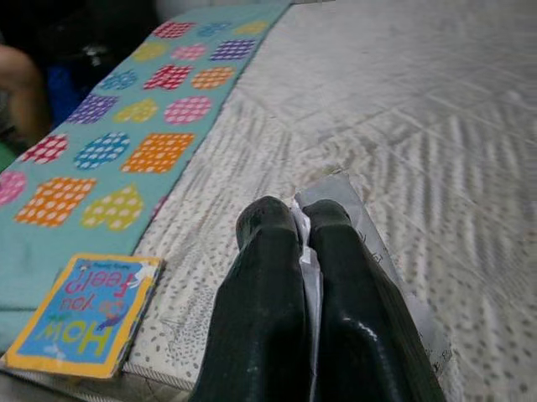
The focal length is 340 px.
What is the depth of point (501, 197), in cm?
52.0
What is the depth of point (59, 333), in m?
0.481
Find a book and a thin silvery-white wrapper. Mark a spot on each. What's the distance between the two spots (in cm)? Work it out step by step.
Book: at (79, 332), depth ≈ 47.7 cm
Thin silvery-white wrapper: at (334, 188), depth ≈ 12.4 cm
Difference across the image ≈ 34.9 cm
Depth difference = 47.7 − 12.4 = 35.3 cm
Straight-line distance = √(difference across the image² + depth difference²) = √(34.9² + 35.3²) = 49.6 cm
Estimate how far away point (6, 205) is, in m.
0.730
